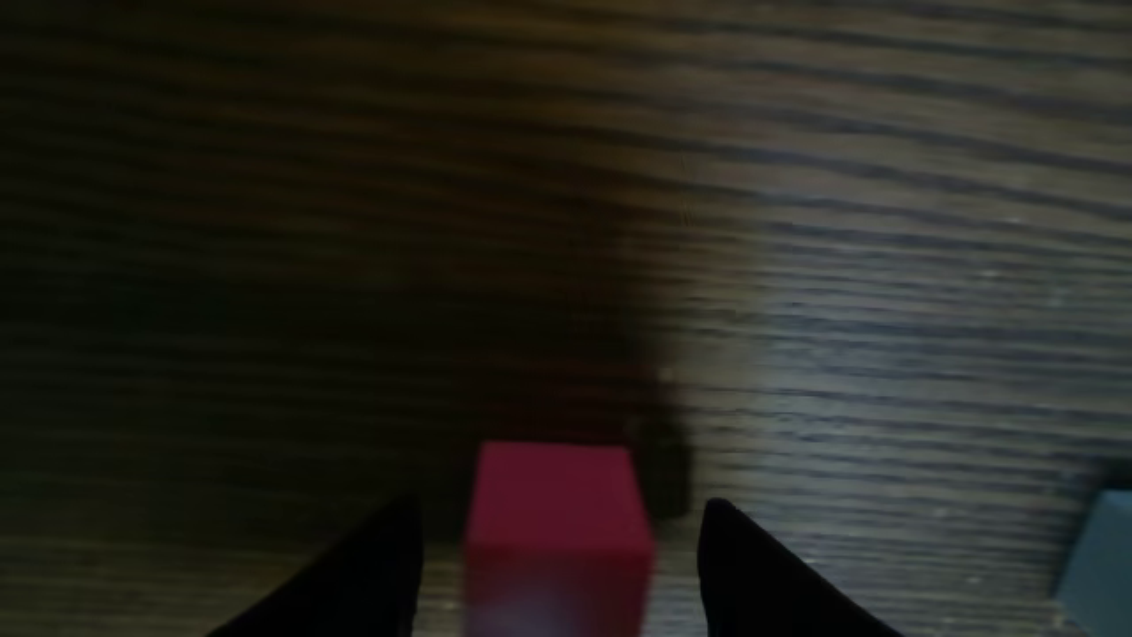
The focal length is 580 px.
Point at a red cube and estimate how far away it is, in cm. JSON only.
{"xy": [559, 538], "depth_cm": 7.9}
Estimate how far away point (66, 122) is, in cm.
8.6
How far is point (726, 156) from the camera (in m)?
0.088
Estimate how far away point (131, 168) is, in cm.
8.8
